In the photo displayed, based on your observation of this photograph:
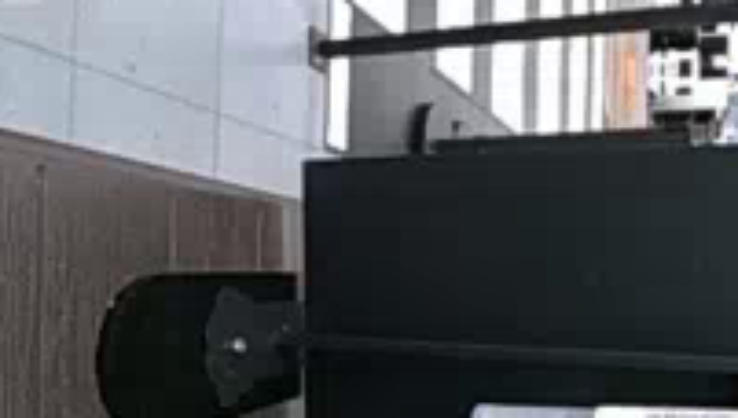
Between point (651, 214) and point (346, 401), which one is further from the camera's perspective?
point (346, 401)

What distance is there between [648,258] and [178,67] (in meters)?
1.391

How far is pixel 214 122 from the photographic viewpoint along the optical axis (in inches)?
69.60

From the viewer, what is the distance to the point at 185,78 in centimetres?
168.8

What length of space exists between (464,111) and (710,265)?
2.830 meters

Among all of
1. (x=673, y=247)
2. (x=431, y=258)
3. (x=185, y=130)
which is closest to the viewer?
(x=673, y=247)

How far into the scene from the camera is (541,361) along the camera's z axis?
0.418 meters

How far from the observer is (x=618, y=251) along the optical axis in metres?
0.429

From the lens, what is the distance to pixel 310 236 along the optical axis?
518 mm

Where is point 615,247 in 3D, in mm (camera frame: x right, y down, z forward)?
(135, 21, 430)

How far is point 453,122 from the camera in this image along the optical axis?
3.076 m

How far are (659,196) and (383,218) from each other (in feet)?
0.540

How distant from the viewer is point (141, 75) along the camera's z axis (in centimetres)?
157.4

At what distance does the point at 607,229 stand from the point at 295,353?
20.9 centimetres

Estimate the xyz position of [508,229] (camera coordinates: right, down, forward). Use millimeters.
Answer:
(81, 12, 459)

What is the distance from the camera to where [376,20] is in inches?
97.71

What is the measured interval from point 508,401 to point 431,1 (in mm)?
2588

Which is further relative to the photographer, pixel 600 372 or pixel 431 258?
pixel 431 258

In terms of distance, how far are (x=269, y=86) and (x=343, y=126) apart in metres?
0.380

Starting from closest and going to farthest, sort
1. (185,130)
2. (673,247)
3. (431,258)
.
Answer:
(673,247), (431,258), (185,130)

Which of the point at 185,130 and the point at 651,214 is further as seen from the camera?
the point at 185,130

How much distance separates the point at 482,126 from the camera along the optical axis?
133.32 inches

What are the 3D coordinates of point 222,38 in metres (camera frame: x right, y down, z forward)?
(-0.319, -0.370, 1.803)
